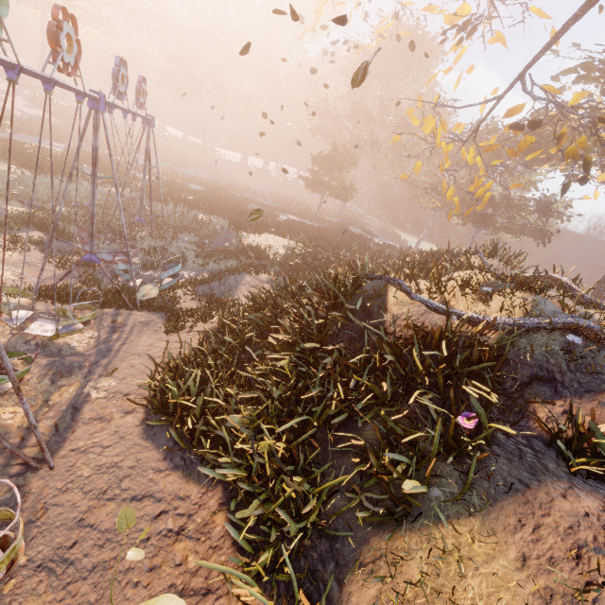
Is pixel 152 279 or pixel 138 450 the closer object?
pixel 138 450

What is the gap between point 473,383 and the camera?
543cm

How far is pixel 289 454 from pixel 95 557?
11.1ft

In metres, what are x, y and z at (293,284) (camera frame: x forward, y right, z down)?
(9.89, -0.29, -0.60)

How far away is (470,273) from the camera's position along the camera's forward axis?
10.5m

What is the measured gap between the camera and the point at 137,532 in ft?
16.6

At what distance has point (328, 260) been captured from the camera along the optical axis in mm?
20188

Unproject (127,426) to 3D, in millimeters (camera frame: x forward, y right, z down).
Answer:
(6562, -3804, 2697)

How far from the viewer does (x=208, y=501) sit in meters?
5.75

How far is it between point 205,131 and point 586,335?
65.0 m

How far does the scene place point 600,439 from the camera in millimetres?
4496

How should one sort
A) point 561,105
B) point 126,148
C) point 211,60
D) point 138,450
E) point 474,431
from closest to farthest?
1. point 474,431
2. point 138,450
3. point 561,105
4. point 126,148
5. point 211,60

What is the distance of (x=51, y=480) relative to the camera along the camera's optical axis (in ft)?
17.1

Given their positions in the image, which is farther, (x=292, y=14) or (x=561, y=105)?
(x=561, y=105)

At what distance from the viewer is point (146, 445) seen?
6281 millimetres

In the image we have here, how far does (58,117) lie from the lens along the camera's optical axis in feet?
137

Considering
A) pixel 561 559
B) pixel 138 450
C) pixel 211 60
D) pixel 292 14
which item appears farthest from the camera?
pixel 211 60

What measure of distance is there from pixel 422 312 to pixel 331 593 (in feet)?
17.1

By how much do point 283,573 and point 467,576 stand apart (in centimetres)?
240

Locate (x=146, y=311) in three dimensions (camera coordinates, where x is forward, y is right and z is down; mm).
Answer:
(10734, -5518, 319)

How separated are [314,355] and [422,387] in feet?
8.26

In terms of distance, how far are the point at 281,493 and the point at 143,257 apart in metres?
13.7

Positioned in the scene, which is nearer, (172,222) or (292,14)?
(292,14)
